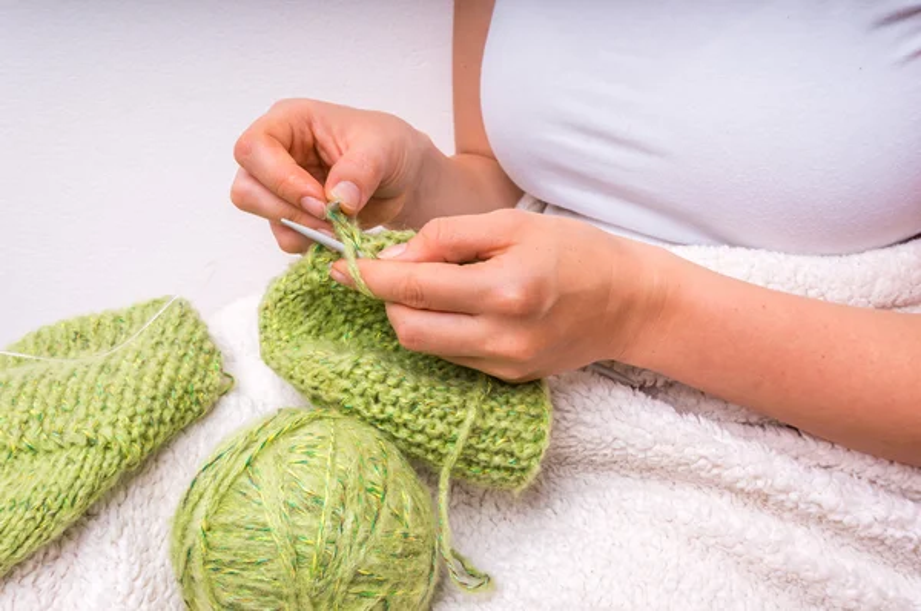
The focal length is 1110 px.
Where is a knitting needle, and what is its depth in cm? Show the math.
Pixel: (315, 237)
Opposite edges: (281, 220), (344, 251)
Size in pixels = √((344 - 281)² + (251 - 220)²) = 70 px
Physical size ≈ 3.4 cm
Depth = focal length · physical size / size in pixels = 1110 · 3.4 / 70 = 53.9 cm
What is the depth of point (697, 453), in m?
0.560
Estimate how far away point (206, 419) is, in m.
0.560
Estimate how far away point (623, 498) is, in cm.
57.3
